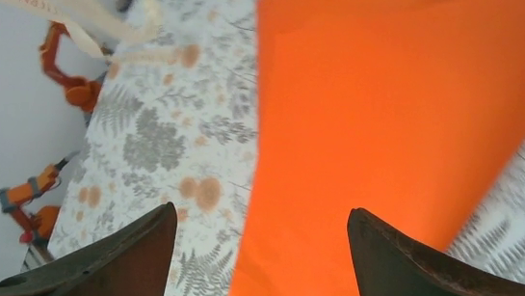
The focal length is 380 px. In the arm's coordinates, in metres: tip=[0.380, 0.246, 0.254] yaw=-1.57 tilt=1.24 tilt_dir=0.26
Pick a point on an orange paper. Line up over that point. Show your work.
Orange paper: at (401, 95)
Spot straight below the gripper: (422, 249)
Offset right in the image ≈ 0.009 m, after correcting for the viewing angle (in raw pixels, the point is left of the landing spot)
Offset up in the image ≈ 0.123 m
Image right, in the arm's axes = (cos(yaw), sin(yaw)) = (cos(-1.57), sin(-1.57)) = (0.001, -1.000)
Image up, in the arm's axes = (-sin(yaw), cos(yaw)) = (1.000, 0.001)
Move = offset right * image right + offset up * image up = 0.009 * (0.001, -1.000) + 0.123 * (1.000, 0.001) = (0.123, -0.009) m
New position = tip + move = (0.380, 0.246) + (0.123, -0.009) = (0.503, 0.237) m
Distance to move = sqrt(0.123^2 + (-0.009)^2) = 0.123 m
Lined up to begin with (within 0.02 m)? 0.123 >= 0.02, so no
